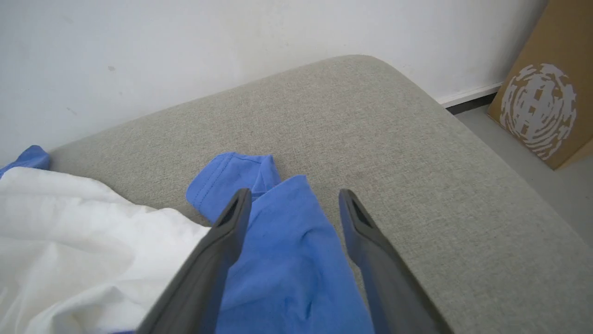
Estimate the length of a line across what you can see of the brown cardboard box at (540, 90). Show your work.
Real size ≈ 33.1 cm
Edge pixels: (540, 16), (540, 158)
Size in the image = 158 − 16 = 142 px
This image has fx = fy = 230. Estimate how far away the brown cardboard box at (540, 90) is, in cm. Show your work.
Depth = focal length × real size / size in the image = 230 × 33.1 / 142 = 53.6 cm
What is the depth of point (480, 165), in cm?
20.9
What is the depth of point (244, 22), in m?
0.393
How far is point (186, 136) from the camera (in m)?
0.282
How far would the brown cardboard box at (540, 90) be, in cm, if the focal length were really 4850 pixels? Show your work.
Depth = focal length × real size / size in the image = 4850 × 33.1 / 142 = 1130.5 cm
